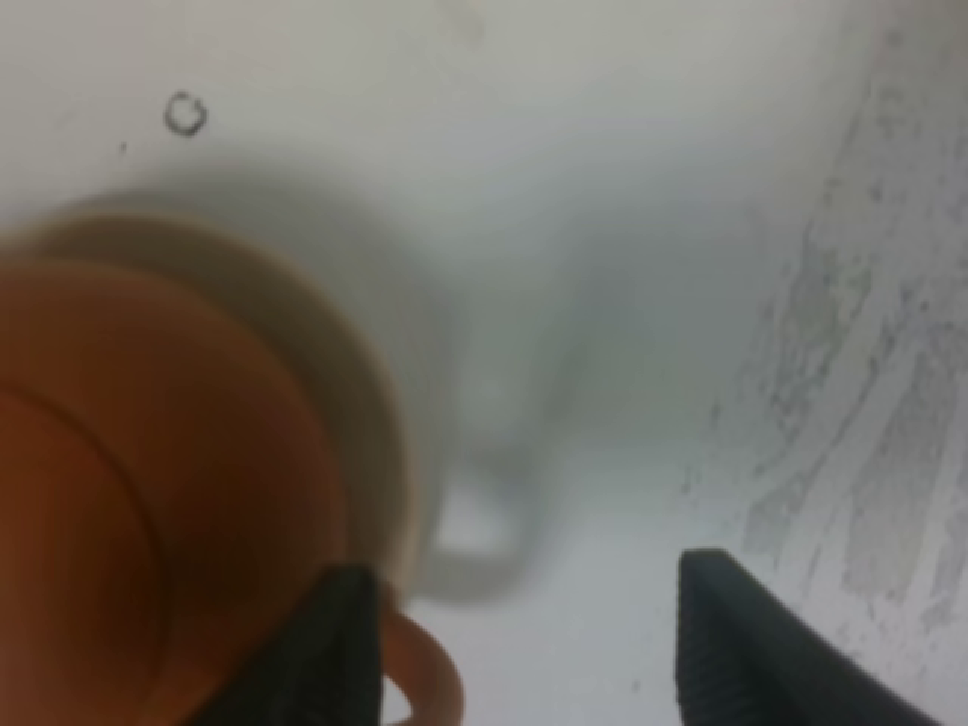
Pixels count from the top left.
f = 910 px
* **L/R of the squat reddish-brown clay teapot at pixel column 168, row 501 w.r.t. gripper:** left
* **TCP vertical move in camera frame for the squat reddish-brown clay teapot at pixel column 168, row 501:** up
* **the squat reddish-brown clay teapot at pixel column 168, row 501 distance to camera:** 0.123 metres
